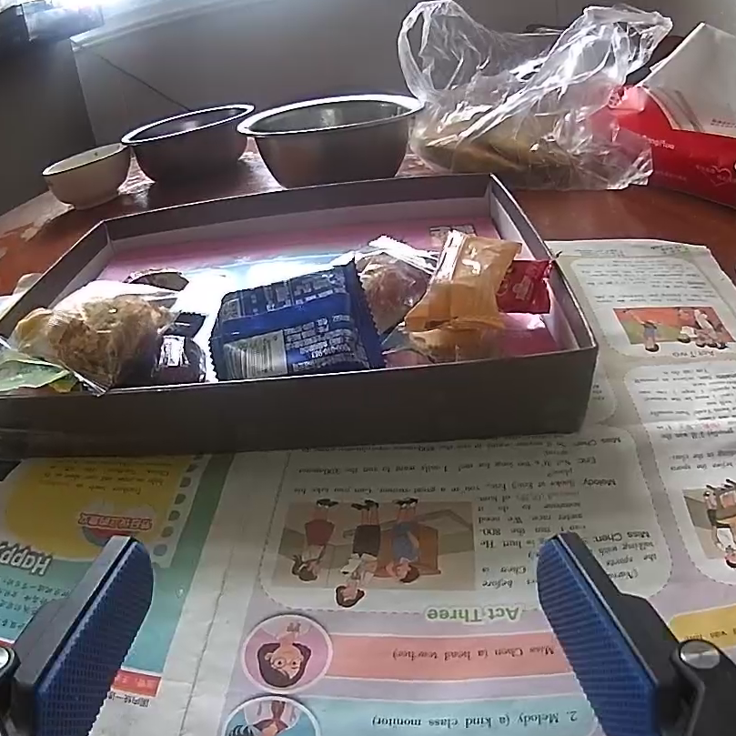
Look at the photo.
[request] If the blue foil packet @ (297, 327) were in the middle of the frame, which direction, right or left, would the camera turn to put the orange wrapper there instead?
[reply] right
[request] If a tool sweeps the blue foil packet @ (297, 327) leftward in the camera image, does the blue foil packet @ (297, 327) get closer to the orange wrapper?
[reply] no
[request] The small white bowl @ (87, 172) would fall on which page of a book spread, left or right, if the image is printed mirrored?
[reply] right
